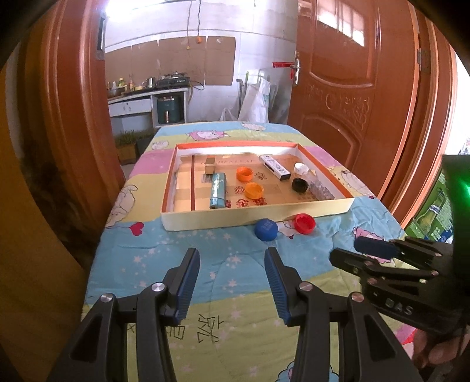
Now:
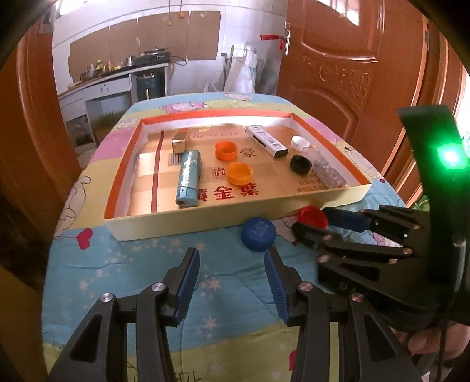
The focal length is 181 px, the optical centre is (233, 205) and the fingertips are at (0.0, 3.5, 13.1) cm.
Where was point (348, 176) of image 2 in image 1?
[337, 193]
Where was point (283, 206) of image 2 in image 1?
[284, 213]
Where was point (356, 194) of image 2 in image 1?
[342, 206]
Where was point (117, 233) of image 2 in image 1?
[167, 224]
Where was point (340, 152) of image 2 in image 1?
[334, 175]
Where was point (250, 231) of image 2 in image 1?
[260, 227]
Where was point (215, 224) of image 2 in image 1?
[237, 223]
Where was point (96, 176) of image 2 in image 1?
[141, 186]
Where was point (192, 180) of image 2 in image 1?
[221, 193]
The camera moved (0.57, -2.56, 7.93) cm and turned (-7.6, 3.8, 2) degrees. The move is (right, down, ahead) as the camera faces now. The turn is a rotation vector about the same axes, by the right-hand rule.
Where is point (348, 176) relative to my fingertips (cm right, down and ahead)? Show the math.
Match in image 1: (337, 193)
Lens distortion: too large to triangulate
Estimated depth ≈ 22.0 cm
Right of the camera ≈ 16.7 cm
Down from the camera ≈ -4.2 cm
Offset = (right, down, depth) - fingertips = (16.7, -4.2, 22.0) - (0.0, 3.5, 13.1) = (16.7, -7.7, 8.9) cm
Would the fingertips close on that exact spot? no
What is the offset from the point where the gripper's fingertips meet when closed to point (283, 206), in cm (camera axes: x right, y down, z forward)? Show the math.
Match in image 1: (284, 213)
Lens distortion: small
With the camera's turn undone = (284, 213) rotated by (7.6, -3.8, -2) degrees = (271, 187)
Shift in y = 187 - 206 = -19 px
Pixels from centre = 187 - 205 = -18 px
Depth = (focal length * move down - pixels from centre * move ahead) / shift = (181 * (-2.56) - (-18) * 7.93) / (-19) = (-463.36 - (-142.74)) / (-19) = -320.62 / (-19) = 16.9 cm
Right of the camera = (x - centre x) * depth / focal length = (283 - 233) * 16.9 / 181 = 4.7 cm
Down from the camera = (y - centre y) * depth / focal length = (206 - 205) * 16.9 / 181 = 0.1 cm
Offset = (right, down, depth) - fingertips = (4.7, 0.1, 16.9) - (0.0, 3.5, 13.1) = (4.7, -3.4, 3.8) cm
Would the fingertips close on that exact spot? no
